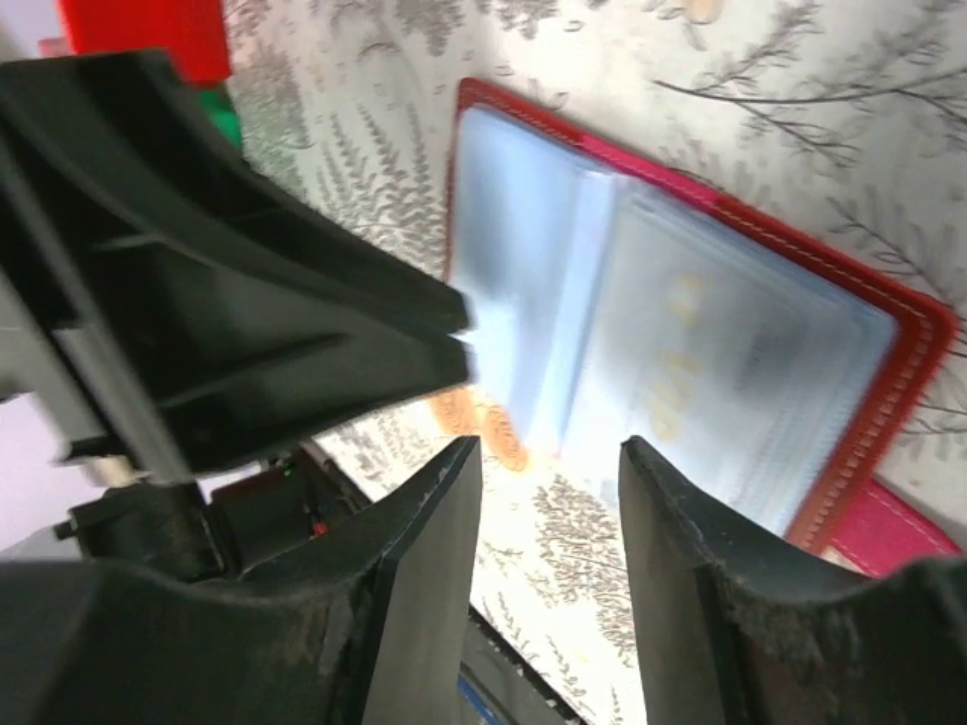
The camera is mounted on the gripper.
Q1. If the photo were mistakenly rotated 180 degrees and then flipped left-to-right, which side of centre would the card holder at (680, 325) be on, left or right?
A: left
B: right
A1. B: right

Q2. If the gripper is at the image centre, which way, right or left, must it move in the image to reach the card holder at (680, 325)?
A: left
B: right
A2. B: right

